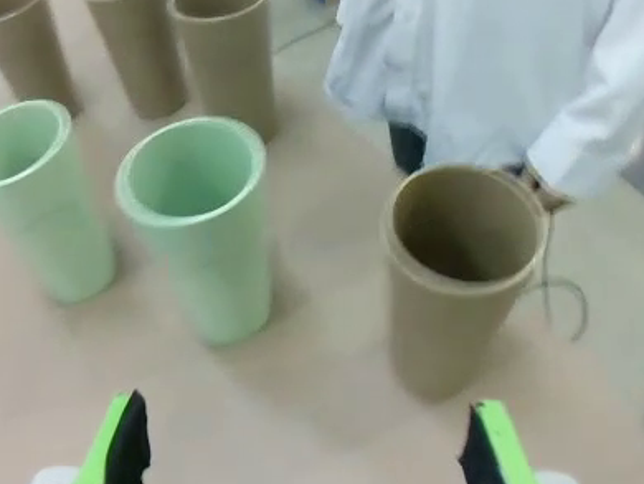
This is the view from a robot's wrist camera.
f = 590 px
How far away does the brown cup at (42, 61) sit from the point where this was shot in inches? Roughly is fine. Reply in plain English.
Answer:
That's 23 inches.
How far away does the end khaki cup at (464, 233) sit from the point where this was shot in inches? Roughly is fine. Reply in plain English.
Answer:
That's 14 inches.
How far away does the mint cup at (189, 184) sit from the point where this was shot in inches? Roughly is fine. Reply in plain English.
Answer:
That's 16 inches.
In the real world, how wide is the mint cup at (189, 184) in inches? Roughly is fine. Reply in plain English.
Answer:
Close to 3 inches.
